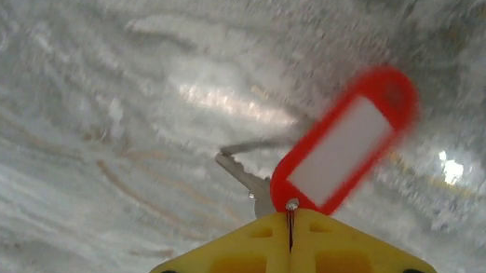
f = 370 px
real length of the red-headed key located at x=371, y=116:
4.5 centimeters
the red-headed key located at x=371, y=116 width across:
2.0 centimeters
